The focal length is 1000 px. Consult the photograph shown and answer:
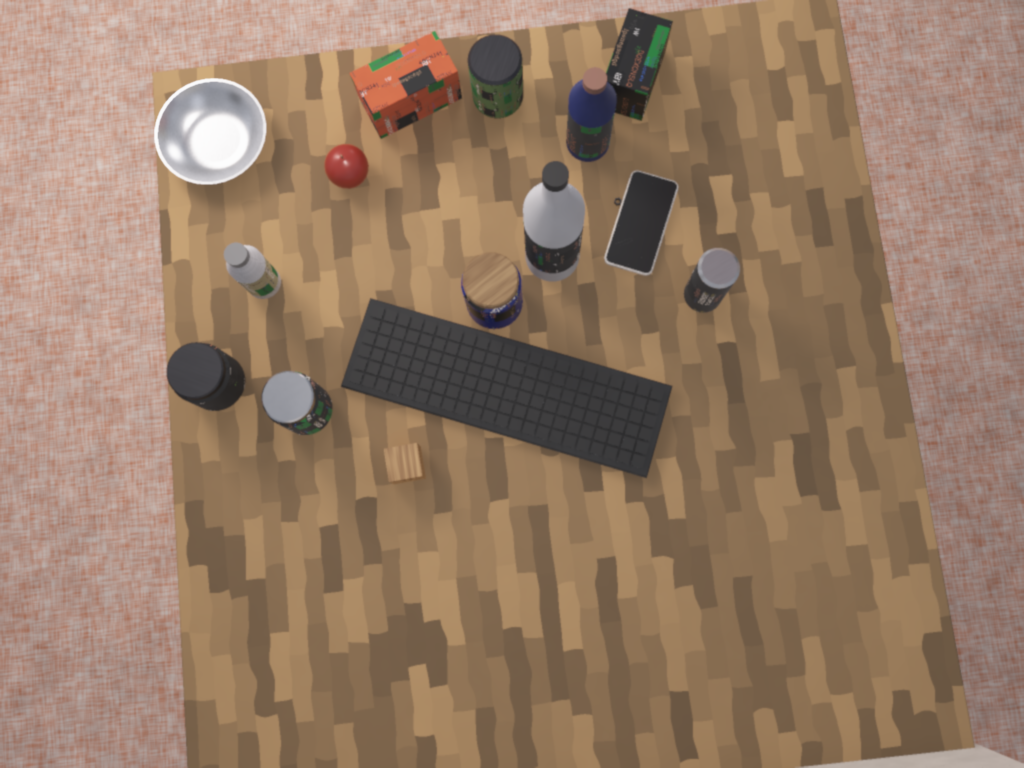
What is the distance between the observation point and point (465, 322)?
138.8 centimetres

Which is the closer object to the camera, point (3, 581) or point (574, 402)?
point (574, 402)

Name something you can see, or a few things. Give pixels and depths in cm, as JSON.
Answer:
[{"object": "bowl", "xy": [210, 131], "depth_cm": 144.4}]

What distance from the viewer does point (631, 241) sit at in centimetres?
139.3

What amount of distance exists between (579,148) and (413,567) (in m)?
0.62

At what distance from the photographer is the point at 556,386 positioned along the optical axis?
1.35 meters

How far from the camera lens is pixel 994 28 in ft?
6.99

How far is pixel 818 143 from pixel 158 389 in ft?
4.48

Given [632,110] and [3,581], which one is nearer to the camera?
[632,110]

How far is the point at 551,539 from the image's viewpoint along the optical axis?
4.372ft

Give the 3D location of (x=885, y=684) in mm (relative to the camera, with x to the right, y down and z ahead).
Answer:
(483, 389, 1288)

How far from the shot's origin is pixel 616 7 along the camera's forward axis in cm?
216.3

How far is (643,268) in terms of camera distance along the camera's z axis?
1.39 metres

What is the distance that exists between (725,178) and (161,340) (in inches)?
48.51

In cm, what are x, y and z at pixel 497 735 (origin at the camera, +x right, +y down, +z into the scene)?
(-1.9, 45.5, 129.1)

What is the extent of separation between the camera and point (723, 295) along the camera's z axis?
1.30 m

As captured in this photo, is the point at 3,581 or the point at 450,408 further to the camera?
the point at 3,581

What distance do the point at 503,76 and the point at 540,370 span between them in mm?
397
